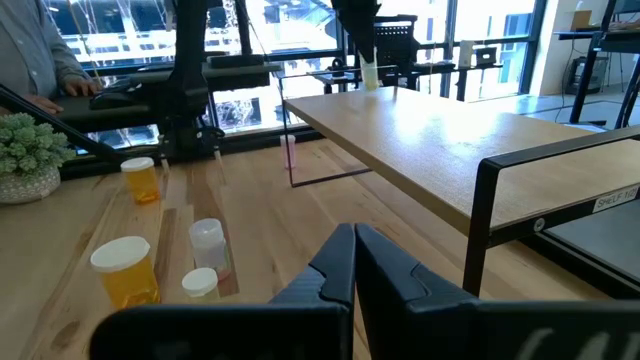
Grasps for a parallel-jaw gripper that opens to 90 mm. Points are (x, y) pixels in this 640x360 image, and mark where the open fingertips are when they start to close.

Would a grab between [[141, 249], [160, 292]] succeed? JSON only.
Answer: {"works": true}

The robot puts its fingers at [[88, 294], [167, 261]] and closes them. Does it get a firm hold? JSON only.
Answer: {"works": true}

